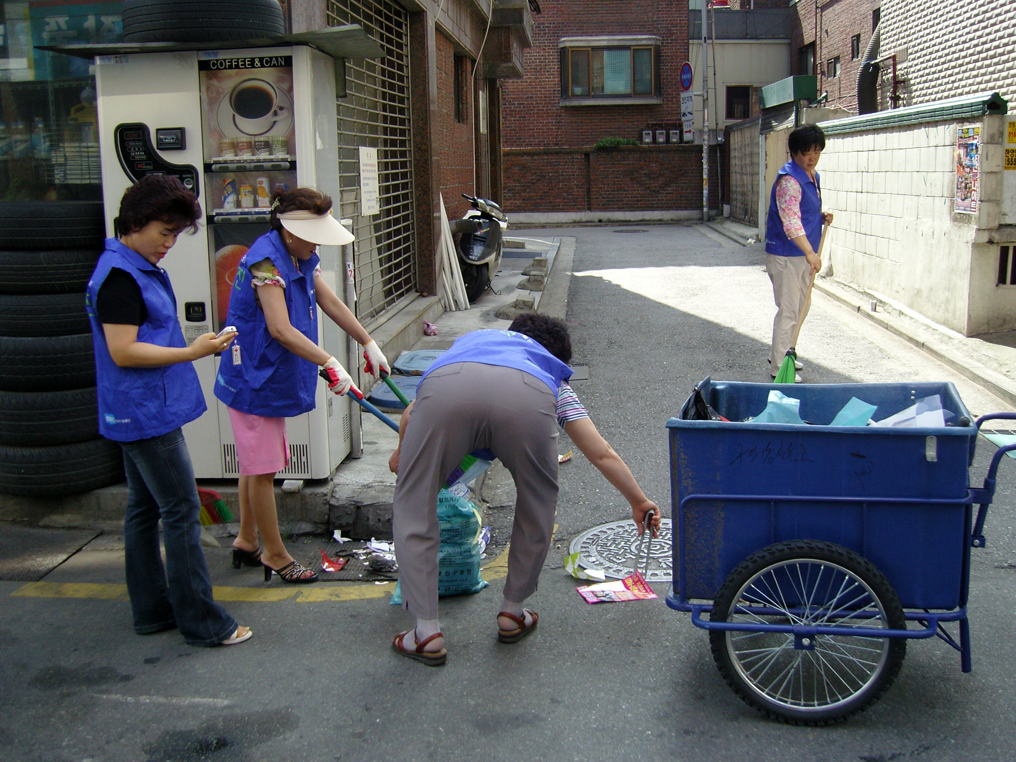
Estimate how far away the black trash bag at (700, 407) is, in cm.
356.2
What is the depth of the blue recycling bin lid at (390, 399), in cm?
644.1
